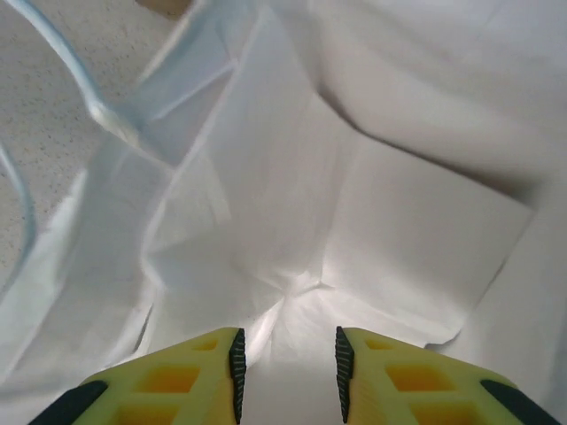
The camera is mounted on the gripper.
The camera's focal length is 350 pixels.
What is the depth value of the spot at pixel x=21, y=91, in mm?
405
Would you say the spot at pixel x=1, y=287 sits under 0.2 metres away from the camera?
nope
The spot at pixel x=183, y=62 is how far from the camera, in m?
0.099
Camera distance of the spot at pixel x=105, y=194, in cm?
10.0
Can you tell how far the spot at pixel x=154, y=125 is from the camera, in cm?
10.0
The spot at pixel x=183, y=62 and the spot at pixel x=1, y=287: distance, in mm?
403
